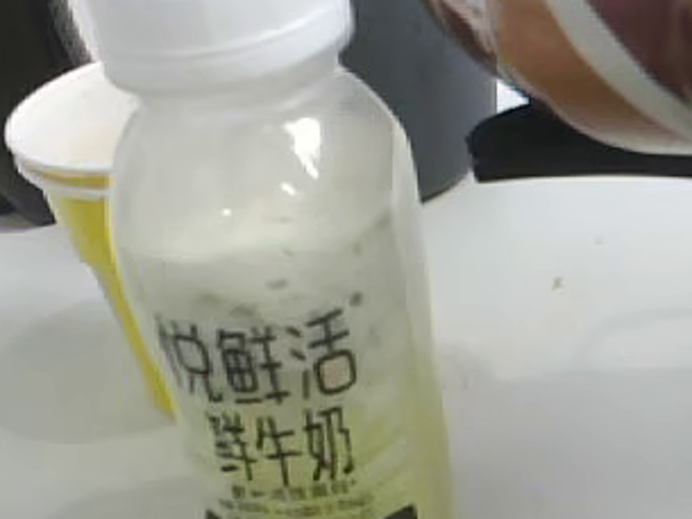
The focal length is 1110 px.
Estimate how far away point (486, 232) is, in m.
0.370
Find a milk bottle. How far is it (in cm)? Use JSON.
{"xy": [275, 279], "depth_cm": 17.9}
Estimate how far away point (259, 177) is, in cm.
17.7
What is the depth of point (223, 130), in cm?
17.6
